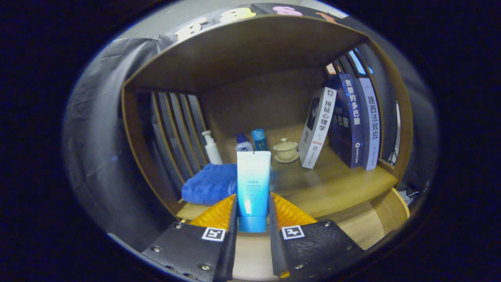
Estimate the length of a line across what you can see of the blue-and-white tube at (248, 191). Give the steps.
Physical size: about 3.2 cm
Edge pixels: (237, 191), (269, 191)
Apparent size = 269 - 237 = 32 px
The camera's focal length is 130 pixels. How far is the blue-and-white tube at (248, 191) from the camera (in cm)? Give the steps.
Distance from the camera = focal length * physical size / apparent size = 130 * 3.2 / 32 = 13.0 cm
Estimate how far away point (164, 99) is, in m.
0.28
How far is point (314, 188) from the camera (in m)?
0.24
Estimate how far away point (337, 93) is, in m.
0.24
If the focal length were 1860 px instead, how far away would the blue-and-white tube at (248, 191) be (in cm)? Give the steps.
Distance from the camera = focal length * physical size / apparent size = 1860 * 3.2 / 32 = 186.0 cm
